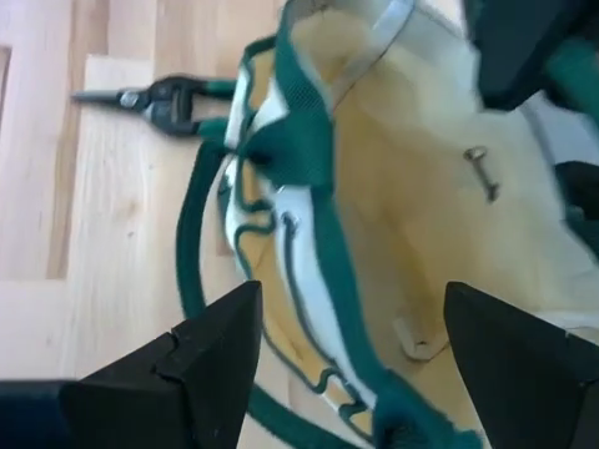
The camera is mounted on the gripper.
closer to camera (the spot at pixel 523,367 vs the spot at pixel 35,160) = spot at pixel 523,367
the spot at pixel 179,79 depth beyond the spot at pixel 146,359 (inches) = 8.7
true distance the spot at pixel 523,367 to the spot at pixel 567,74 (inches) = 3.9
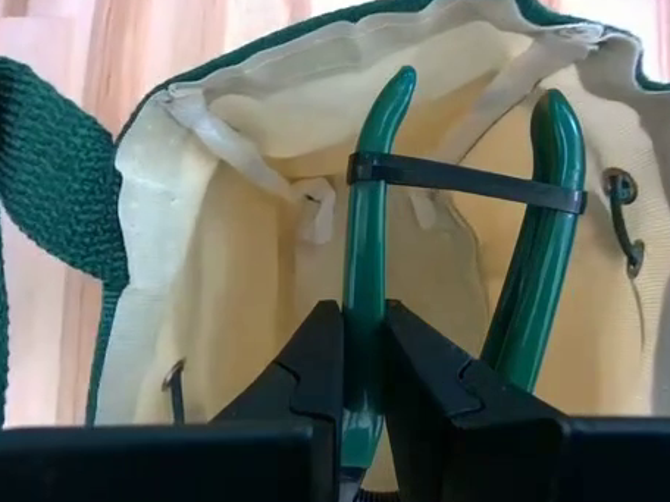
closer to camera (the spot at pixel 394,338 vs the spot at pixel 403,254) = spot at pixel 394,338
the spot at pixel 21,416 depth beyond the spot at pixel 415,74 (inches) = 5.2
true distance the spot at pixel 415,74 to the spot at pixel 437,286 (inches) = 5.3
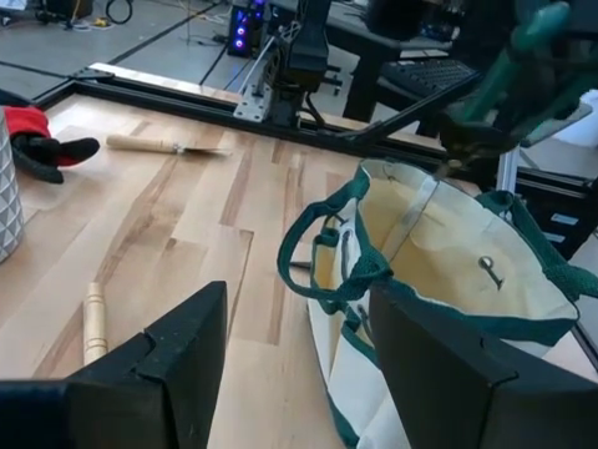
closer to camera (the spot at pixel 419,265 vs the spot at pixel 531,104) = spot at pixel 531,104
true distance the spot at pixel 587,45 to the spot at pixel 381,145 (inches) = 22.1
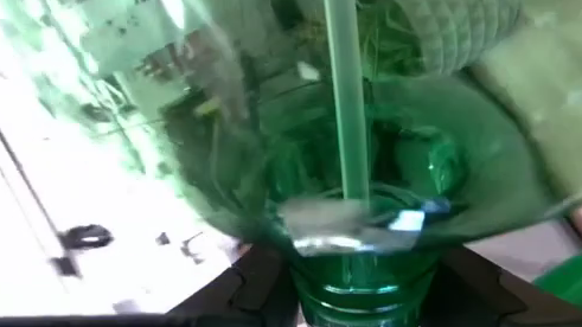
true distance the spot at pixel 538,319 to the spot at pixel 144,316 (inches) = 2.1
